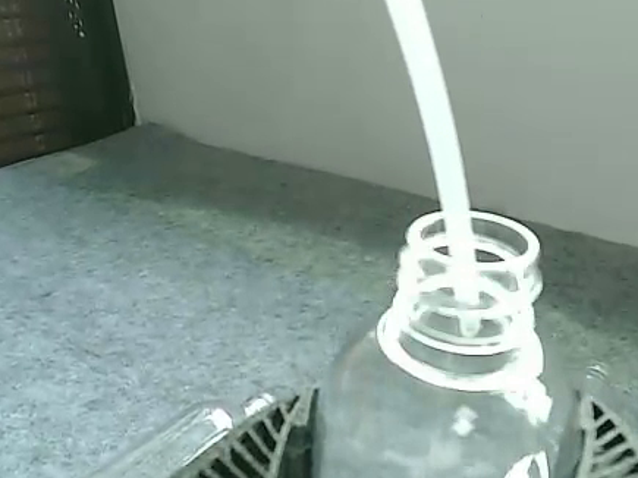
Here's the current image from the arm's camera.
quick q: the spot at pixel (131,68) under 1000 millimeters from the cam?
yes
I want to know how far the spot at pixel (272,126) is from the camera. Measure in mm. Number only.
643
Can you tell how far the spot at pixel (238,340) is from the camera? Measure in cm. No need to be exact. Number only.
38
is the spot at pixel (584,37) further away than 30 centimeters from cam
yes
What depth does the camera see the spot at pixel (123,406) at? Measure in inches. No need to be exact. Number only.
13
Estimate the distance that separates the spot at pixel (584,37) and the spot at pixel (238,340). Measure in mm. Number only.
295
